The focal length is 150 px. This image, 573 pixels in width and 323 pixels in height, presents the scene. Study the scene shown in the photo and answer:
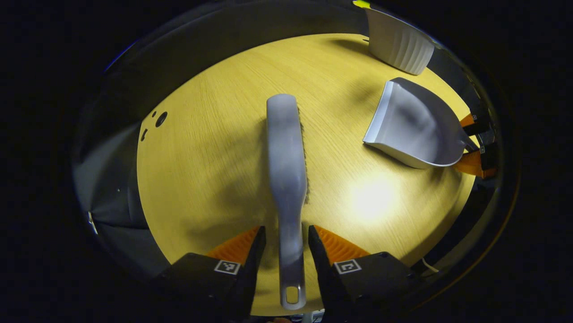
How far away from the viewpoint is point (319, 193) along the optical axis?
165mm

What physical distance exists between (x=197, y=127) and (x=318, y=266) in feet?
0.936

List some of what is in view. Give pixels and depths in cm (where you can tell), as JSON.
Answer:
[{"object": "yellow wooden desktop", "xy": [205, 153], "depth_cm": 19.8}, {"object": "dustpan", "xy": [416, 130]}, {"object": "small grey broom", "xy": [287, 171]}, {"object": "bin", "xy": [399, 42]}]

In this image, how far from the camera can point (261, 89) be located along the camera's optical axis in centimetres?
22.1

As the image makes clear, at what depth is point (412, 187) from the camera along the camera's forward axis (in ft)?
0.485

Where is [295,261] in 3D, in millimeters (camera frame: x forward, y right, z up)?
(101, 5, -98)

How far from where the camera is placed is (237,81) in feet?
0.779

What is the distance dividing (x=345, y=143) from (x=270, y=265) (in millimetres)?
208

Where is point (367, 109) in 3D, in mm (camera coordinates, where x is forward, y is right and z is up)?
(187, 121, 97)

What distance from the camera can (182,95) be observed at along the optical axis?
256 millimetres

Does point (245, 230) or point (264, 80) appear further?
point (264, 80)

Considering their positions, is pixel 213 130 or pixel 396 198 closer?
pixel 396 198

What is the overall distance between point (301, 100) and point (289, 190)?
0.161m

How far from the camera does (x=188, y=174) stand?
0.192 metres

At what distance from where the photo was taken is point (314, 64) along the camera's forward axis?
228 mm

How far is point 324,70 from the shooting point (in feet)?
0.723

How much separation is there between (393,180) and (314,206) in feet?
0.377
